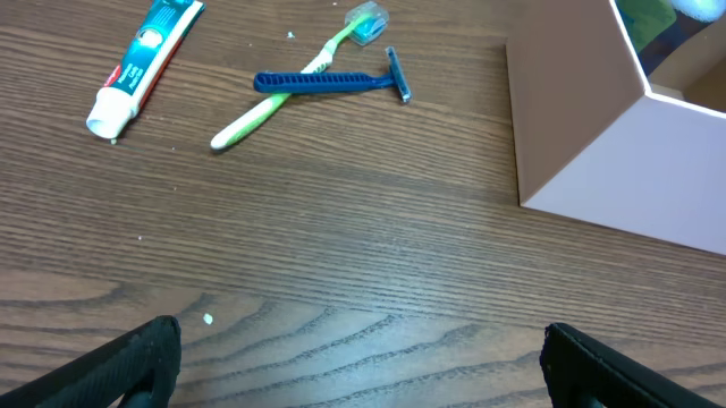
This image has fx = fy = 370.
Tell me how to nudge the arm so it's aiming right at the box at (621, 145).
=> 131 mm to the right / 18 mm up
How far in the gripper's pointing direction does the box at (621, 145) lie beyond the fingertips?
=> 110 mm
